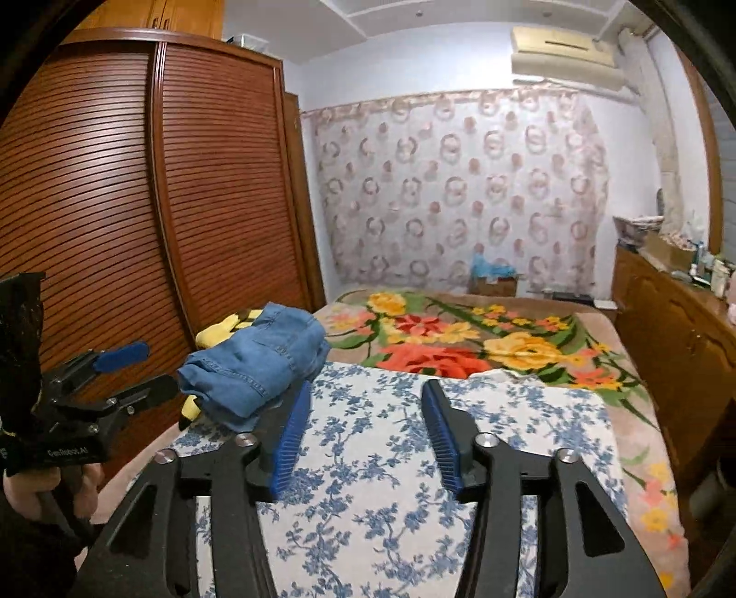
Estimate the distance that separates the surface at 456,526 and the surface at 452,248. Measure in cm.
approximately 209 centimetres
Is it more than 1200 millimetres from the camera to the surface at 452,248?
yes
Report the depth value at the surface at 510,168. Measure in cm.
approximately 162 centimetres
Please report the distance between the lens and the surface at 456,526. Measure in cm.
approximately 14 centimetres
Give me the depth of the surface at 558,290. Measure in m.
approximately 1.75 metres
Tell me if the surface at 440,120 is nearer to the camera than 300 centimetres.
yes
